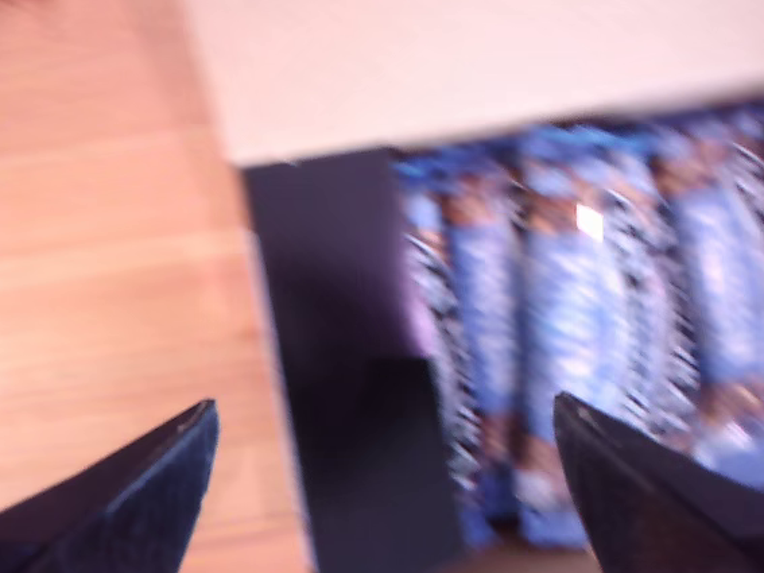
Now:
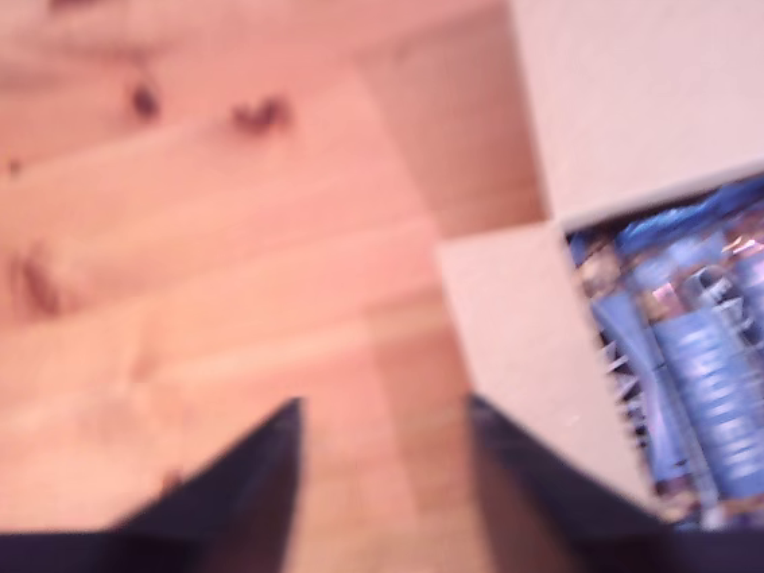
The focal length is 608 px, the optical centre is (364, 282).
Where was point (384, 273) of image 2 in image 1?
[147, 191]
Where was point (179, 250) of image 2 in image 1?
out of view
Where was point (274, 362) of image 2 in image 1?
[9, 282]
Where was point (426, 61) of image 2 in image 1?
out of view
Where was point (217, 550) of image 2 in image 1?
on the gripper
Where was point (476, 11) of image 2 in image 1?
out of view
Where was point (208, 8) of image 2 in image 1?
out of view
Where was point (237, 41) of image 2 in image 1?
out of view
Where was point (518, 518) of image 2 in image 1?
on the gripper
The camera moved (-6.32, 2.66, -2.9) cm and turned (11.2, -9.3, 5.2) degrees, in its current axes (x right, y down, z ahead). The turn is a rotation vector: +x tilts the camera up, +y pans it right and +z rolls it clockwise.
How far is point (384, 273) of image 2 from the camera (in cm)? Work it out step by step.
In image 1: (147, 191)
Lens distortion: small
Without the rotation = (147, 191) rotated by (-11.2, 9.3, -5.2) degrees = (253, 327)
Parallax in x = 253 − 384 = -131 px
Pixels from centre = 253 − 364 = -111 px
Depth = (focal length × move right − pixels from centre × move ahead) / parallax = (608 × (-6.32) − (-111) × (-2.9)) / (-131) = (-3842.56 − 321.9) / (-131) = -4164.46 / (-131) = 31.8 cm
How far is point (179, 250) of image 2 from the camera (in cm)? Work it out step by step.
In image 1: out of view, so can't triangulate
Depth ≈ 34.4 cm
